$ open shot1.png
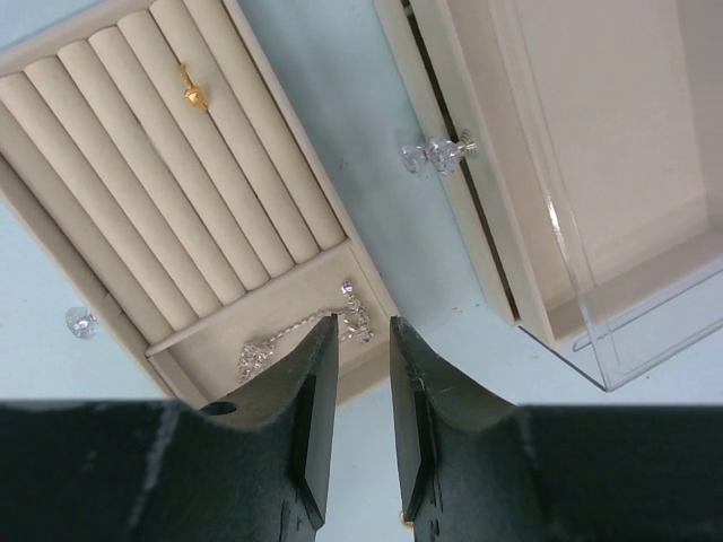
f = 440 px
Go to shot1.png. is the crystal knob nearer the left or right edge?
left
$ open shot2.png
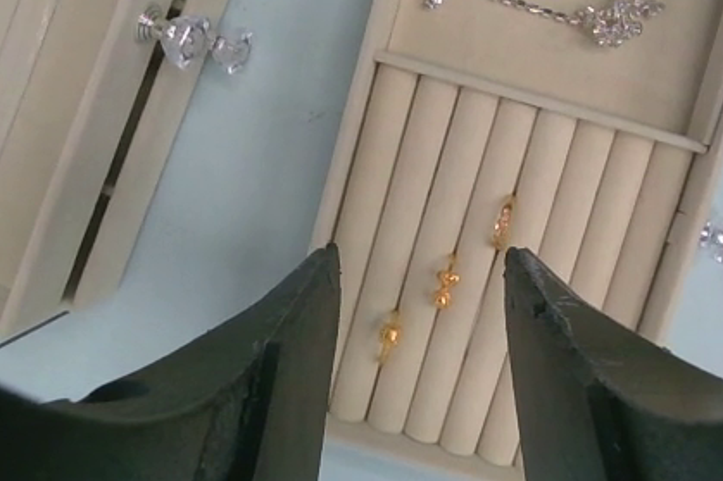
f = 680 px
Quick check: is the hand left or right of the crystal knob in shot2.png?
right
